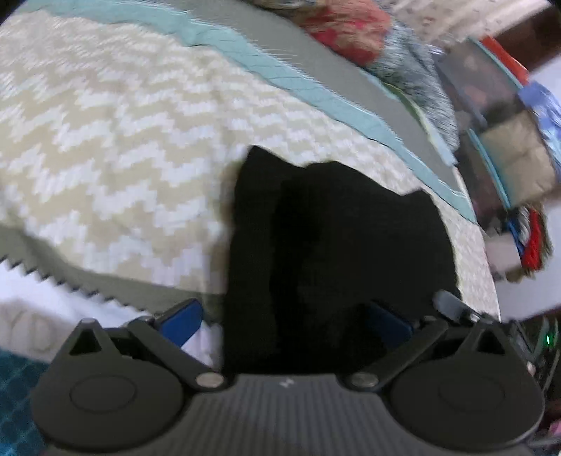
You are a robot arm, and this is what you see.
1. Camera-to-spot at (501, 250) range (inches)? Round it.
Approximately 27 inches
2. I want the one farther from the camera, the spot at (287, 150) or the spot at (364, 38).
The spot at (364, 38)
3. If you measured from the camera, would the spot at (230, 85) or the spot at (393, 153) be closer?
The spot at (230, 85)
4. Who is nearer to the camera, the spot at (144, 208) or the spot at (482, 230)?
The spot at (144, 208)
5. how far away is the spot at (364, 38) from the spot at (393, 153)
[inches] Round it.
Approximately 13 inches
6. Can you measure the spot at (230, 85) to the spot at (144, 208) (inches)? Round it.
Approximately 6 inches
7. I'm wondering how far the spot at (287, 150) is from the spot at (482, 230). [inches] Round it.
Approximately 36 inches
